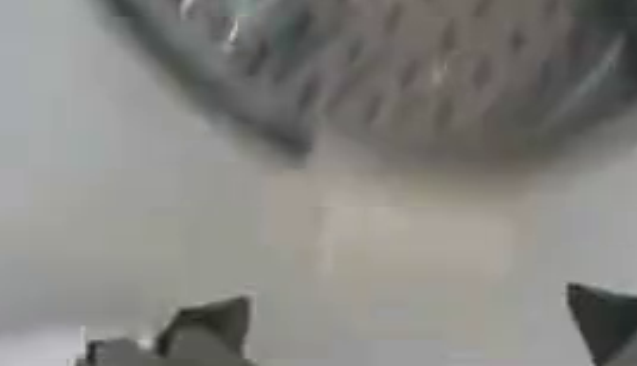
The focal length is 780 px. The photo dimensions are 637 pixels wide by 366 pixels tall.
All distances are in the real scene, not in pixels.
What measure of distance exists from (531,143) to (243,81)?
12.3 cm

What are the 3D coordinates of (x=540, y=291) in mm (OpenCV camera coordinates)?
(149, 71, 512)

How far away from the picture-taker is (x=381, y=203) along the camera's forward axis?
0.898ft

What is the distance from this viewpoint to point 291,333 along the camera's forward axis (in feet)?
1.53

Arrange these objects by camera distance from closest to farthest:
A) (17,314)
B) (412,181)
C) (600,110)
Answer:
(412,181), (600,110), (17,314)

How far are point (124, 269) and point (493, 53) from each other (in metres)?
0.23

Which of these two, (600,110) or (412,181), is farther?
(600,110)

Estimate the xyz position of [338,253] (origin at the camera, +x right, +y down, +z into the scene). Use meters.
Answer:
(0.008, 0.024, 0.275)

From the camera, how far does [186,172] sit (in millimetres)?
452

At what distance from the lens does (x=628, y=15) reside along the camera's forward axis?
1.156ft

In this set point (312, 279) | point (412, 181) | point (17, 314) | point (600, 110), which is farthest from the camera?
point (312, 279)

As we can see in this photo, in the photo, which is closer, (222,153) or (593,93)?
(593,93)

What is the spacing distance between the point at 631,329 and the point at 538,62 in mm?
221

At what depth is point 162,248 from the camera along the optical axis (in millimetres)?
448

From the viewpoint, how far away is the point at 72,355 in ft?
1.36

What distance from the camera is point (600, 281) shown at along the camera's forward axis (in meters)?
0.53

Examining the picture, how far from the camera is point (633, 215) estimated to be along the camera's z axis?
53.2 cm

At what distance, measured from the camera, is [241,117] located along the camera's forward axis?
11.80 inches

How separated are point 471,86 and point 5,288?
0.27 metres

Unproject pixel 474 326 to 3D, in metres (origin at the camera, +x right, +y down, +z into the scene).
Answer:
(0.101, 0.091, 0.499)

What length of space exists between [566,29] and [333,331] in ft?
0.74

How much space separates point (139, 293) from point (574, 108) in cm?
25.5

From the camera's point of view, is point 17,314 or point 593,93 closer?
point 593,93
